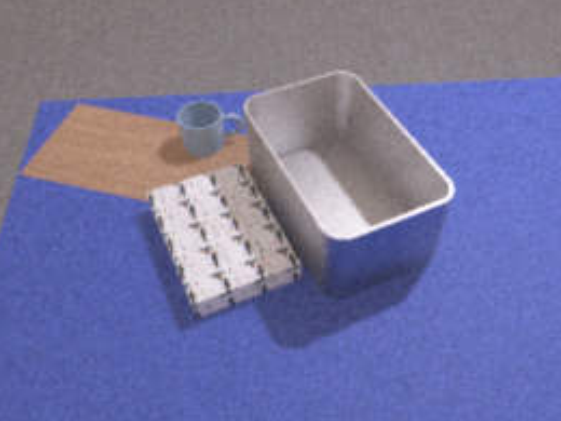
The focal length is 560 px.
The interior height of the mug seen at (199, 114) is 66mm.
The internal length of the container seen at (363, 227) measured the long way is 330mm.
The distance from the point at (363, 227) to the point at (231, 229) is 222mm.
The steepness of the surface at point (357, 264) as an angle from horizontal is 90°.
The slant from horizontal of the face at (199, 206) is 0°.
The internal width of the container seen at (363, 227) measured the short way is 202mm.
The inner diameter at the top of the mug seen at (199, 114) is 76mm.
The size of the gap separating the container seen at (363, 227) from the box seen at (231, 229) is 13mm.
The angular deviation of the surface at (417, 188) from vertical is 0°.
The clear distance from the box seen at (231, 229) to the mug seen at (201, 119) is 77mm.
